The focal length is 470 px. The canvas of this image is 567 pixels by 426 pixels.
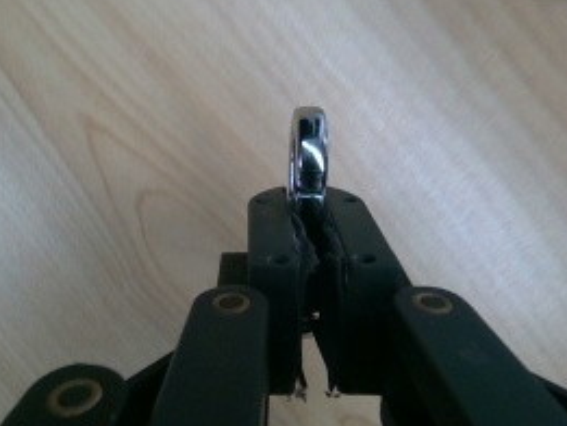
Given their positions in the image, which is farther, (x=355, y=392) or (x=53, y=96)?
(x=53, y=96)

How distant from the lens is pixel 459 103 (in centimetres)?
15.7

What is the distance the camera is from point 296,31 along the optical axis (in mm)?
153

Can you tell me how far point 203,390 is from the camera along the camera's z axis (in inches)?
2.18

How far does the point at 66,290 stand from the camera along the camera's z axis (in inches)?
5.95

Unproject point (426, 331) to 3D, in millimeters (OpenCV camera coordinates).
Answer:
(20, 16, 67)

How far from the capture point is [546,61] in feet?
0.520

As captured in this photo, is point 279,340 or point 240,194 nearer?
point 279,340

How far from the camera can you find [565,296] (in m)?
0.161

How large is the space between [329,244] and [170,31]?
99 millimetres

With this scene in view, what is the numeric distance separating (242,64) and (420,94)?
5.9cm

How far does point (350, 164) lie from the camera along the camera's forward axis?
0.155 meters

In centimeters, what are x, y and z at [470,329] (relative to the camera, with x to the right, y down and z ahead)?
(2.6, 1.6, 6.8)

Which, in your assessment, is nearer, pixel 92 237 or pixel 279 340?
pixel 279 340

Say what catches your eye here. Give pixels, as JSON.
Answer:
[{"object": "ring", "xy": [309, 155]}]

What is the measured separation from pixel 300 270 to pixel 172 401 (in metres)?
0.037

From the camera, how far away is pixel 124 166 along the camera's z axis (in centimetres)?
15.1

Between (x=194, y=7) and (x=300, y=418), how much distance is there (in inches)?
5.48
